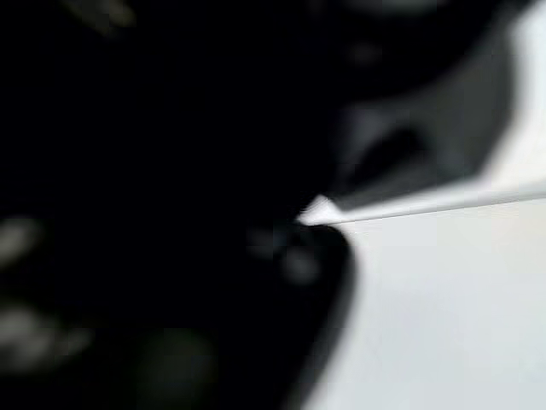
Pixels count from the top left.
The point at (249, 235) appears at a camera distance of 111 millimeters.
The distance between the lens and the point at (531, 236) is 282 millimeters.
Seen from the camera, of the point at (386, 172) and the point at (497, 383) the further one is the point at (497, 383).
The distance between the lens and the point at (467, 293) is 343 millimeters.
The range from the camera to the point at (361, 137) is 102 millimeters.
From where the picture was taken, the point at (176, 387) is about 90 millimeters away.
